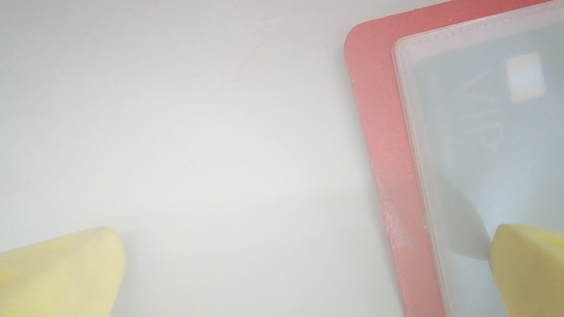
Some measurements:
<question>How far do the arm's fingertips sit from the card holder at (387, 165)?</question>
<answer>3.0 cm.</answer>
